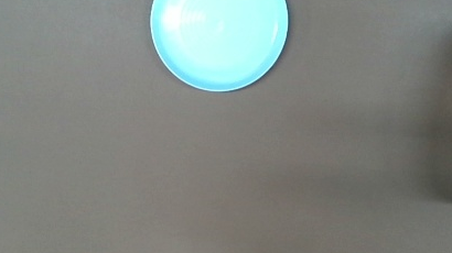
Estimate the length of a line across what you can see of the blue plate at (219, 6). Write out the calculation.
Actual size ≈ 18.4 cm
Edges: (151, 20), (287, 20)
Apparent size = 287 − 151 = 136 px
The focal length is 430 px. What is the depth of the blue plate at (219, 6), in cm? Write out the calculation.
Distance = focal length × actual size / apparent size = 430 × 18.4 / 136 = 58.2 cm
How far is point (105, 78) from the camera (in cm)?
61.7
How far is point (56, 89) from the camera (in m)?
0.624
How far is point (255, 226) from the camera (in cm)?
64.4
